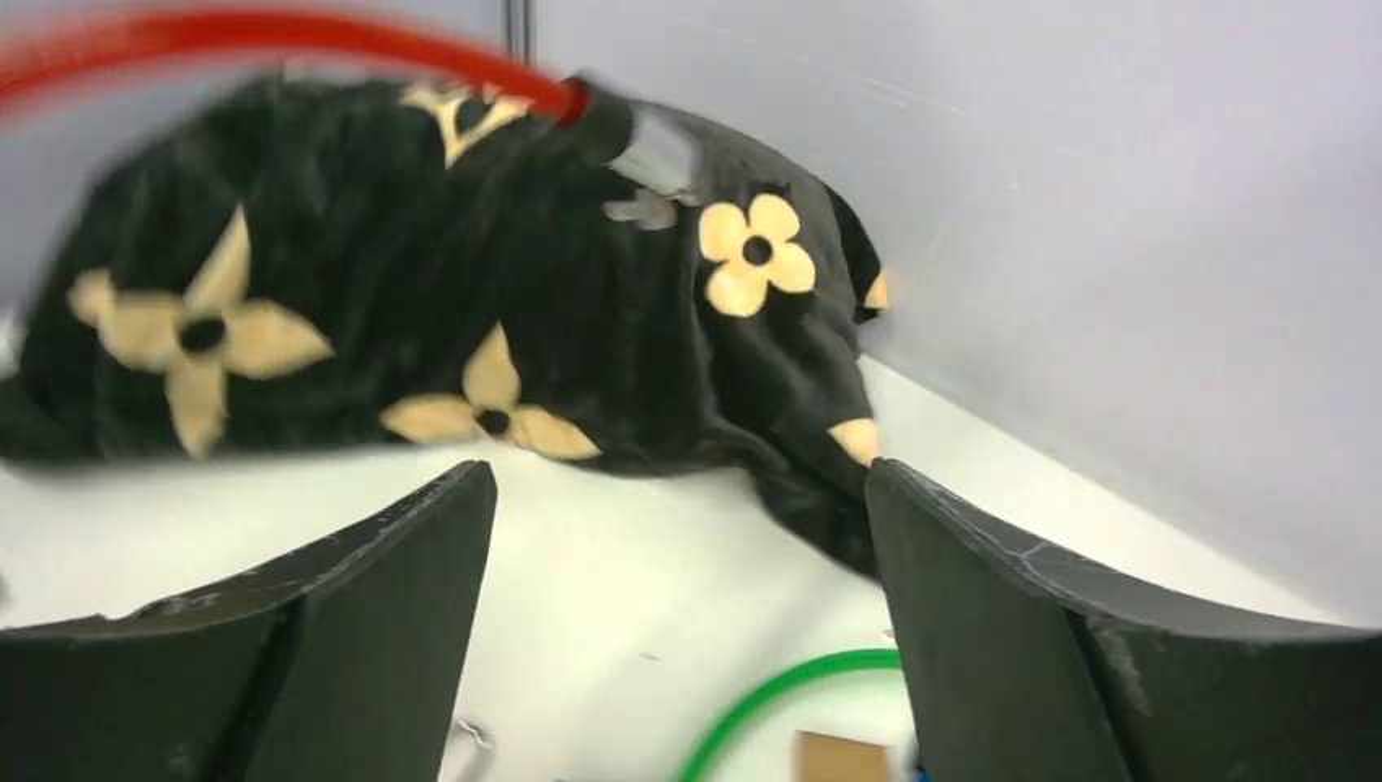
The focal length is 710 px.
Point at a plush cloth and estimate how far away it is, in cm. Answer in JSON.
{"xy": [357, 267], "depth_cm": 46.8}
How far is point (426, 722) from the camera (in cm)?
11.0
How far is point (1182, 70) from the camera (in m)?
0.482
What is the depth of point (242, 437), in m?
0.496
